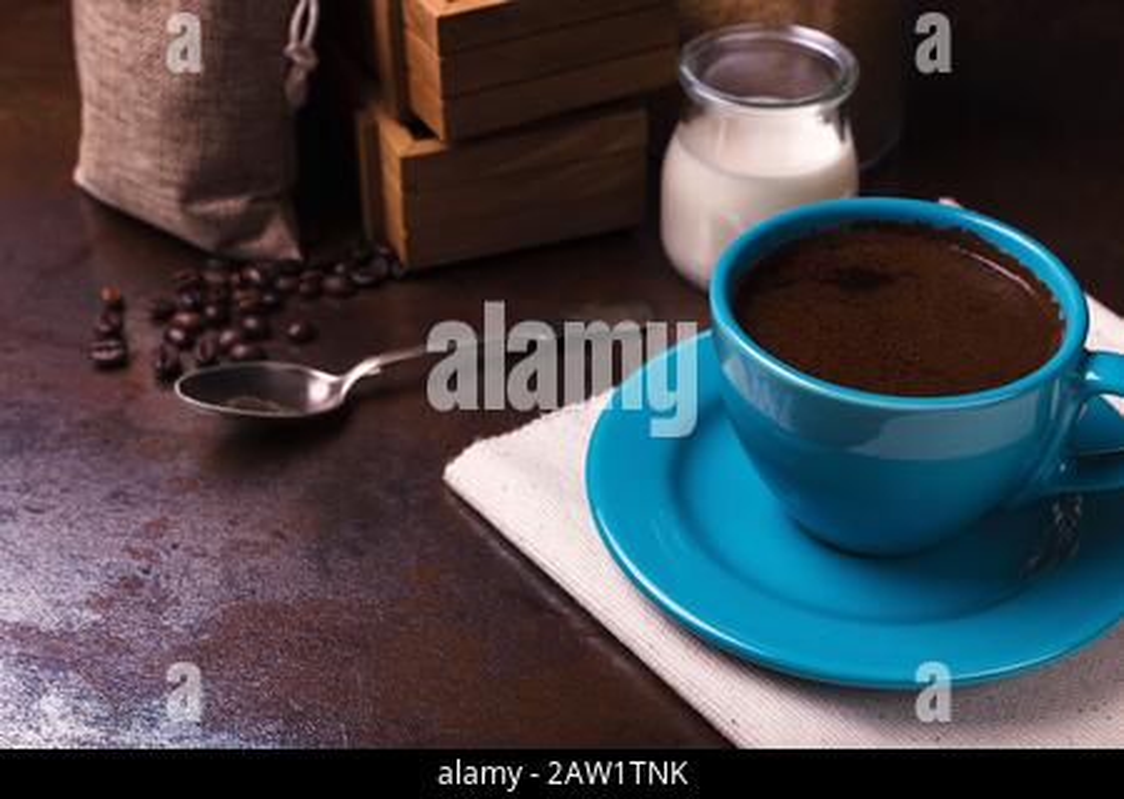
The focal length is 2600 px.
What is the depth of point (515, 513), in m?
0.669
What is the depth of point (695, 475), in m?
0.665
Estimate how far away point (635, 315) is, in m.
0.751
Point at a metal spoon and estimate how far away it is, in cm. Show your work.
Pixel: (295, 385)
Endpoints: (186, 400), (645, 320)
Span in pixels = sqrt((645 - 186)**2 + (400 - 320)**2) = 466 px
Real span ~ 13.0 cm
Depth = focal length * real span / span in pixels = 2600 * 13.0 / 466 = 72.5 cm
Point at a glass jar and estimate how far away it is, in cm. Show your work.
Pixel: (755, 136)
Endpoints: (678, 268), (818, 31)
Span in pixels = sqrt((818 - 678)**2 + (268 - 31)**2) = 275 px
Real span ~ 8.0 cm
Depth = focal length * real span / span in pixels = 2600 * 8.0 / 275 = 75.6 cm
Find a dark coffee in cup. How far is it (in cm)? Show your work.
Pixel: (900, 310)
Endpoints: (735, 295), (1062, 325)
Span in pixels = sqrt((1062 - 735)**2 + (325 - 295)**2) = 328 px
Real span ~ 8.0 cm
Depth = focal length * real span / span in pixels = 2600 * 8.0 / 328 = 63.4 cm
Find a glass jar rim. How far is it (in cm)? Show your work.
Pixel: (770, 36)
Endpoints: (680, 63), (857, 68)
Span in pixels = sqrt((857 - 680)**2 + (68 - 63)**2) = 177 px
Real span ~ 5.1 cm
Depth = focal length * real span / span in pixels = 2600 * 5.1 / 177 = 74.9 cm
